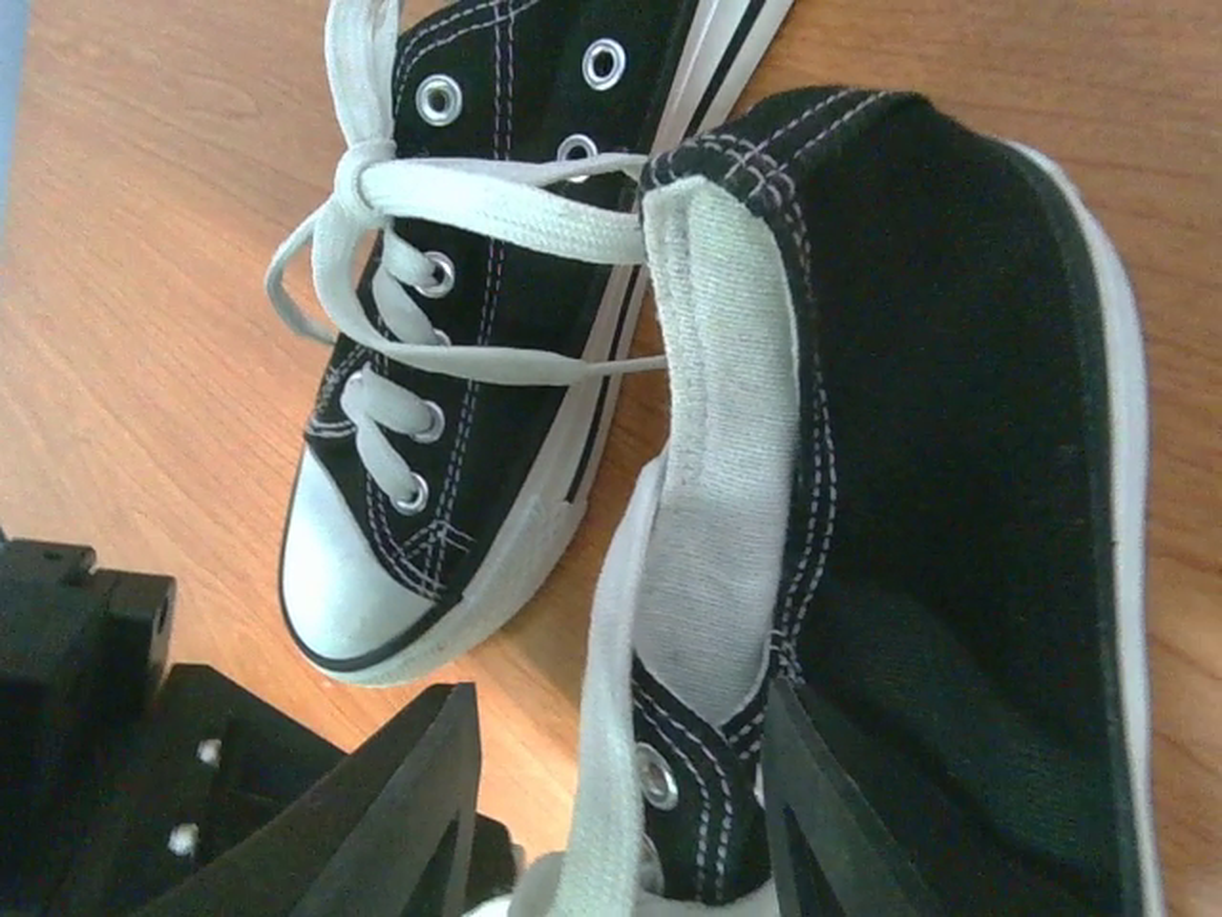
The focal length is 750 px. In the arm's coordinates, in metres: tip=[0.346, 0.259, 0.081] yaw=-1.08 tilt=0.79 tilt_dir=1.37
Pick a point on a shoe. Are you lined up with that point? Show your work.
Shoe: pixel (447, 469)
Spot straight below the gripper: (682, 697)
Offset right in the picture ~ -0.076 m
Offset up in the picture ~ 0.032 m
Picture right, in the arm's axes = (cos(yaw), sin(yaw)) = (cos(-1.08), sin(-1.08)) = (0.471, -0.882)
Picture up, in the arm's axes = (-sin(yaw), cos(yaw)) = (0.882, 0.471)
Move = offset right * picture right + offset up * picture up = -0.076 * (0.471, -0.882) + 0.032 * (0.882, 0.471) = (-0.008, 0.082) m
New position = tip + move = (0.346, 0.259) + (-0.008, 0.082) = (0.338, 0.341) m
Length of the move = sqrt((-0.008)**2 + 0.082**2) = 0.082 m
Lined up (within 0.02 m)? 0.082 >= 0.02, so no
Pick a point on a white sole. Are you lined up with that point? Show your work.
White sole: pixel (541, 524)
Spot straight below the gripper: (682, 697)
Offset right in the picture ~ -0.064 m
Offset up in the picture ~ 0.020 m
Picture right, in the arm's axes = (cos(yaw), sin(yaw)) = (cos(-1.08), sin(-1.08)) = (0.471, -0.882)
Picture up, in the arm's axes = (-sin(yaw), cos(yaw)) = (0.882, 0.471)
Move = offset right * picture right + offset up * picture up = -0.064 * (0.471, -0.882) + 0.020 * (0.882, 0.471) = (-0.013, 0.066) m
New position = tip + move = (0.346, 0.259) + (-0.013, 0.066) = (0.333, 0.325) m
Length of the move = sqrt((-0.013)**2 + 0.066**2) = 0.067 m
Lined up (within 0.02 m)? 0.067 >= 0.02, so no
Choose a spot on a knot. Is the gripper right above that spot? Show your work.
Knot: pixel (367, 153)
Spot straight below the gripper: (682, 697)
Offset right in the picture ~ -0.066 m
Offset up in the picture ~ 0.092 m
Picture right, in the arm's axes = (cos(yaw), sin(yaw)) = (cos(-1.08), sin(-1.08)) = (0.471, -0.882)
Picture up, in the arm's axes = (-sin(yaw), cos(yaw)) = (0.882, 0.471)
Move = offset right * picture right + offset up * picture up = -0.066 * (0.471, -0.882) + 0.092 * (0.882, 0.471) = (0.050, 0.102) m
New position = tip + move = (0.346, 0.259) + (0.050, 0.102) = (0.396, 0.361) m
Length of the move = sqrt(0.050**2 + 0.102**2) = 0.114 m
Lined up (within 0.02 m)? 0.114 >= 0.02, so no
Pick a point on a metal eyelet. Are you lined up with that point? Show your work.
Metal eyelet: pixel (440, 96)
Spot straight below the gripper: (682, 697)
Offset right in the picture ~ -0.061 m
Offset up in the picture ~ 0.107 m
Picture right, in the arm's axes = (cos(yaw), sin(yaw)) = (cos(-1.08), sin(-1.08)) = (0.471, -0.882)
Picture up, in the arm's axes = (-sin(yaw), cos(yaw)) = (0.882, 0.471)
Move = offset right * picture right + offset up * picture up = -0.061 * (0.471, -0.882) + 0.107 * (0.882, 0.471) = (0.066, 0.104) m
New position = tip + move = (0.346, 0.259) + (0.066, 0.104) = (0.412, 0.363) m
Length of the move = sqrt(0.066**2 + 0.104**2) = 0.123 m
Lined up (within 0.02 m)? 0.123 >= 0.02, so no
